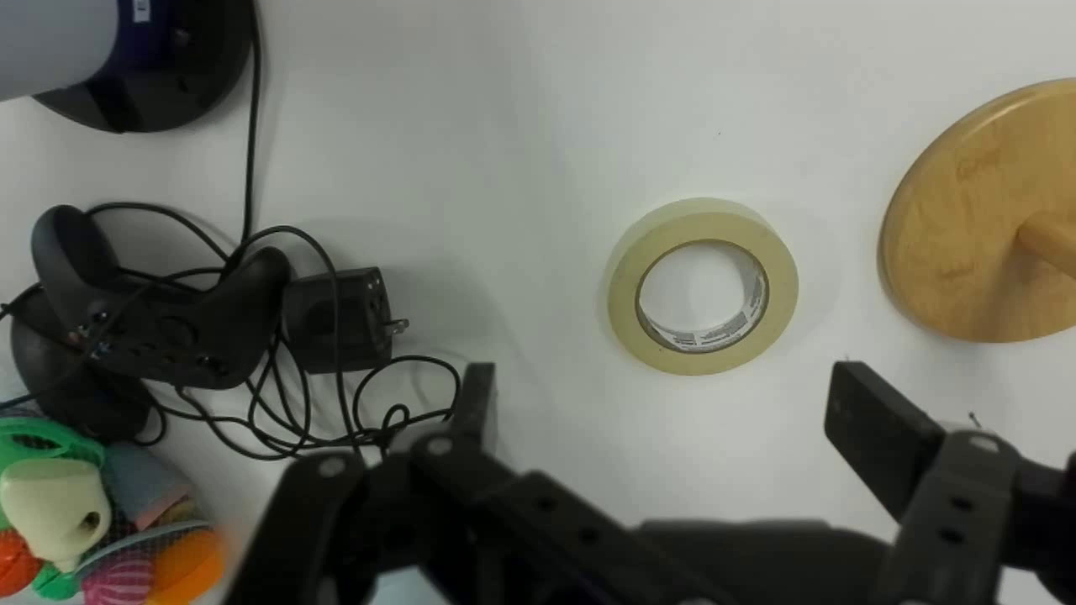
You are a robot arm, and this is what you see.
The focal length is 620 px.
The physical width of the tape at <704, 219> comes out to 11.6 cm.
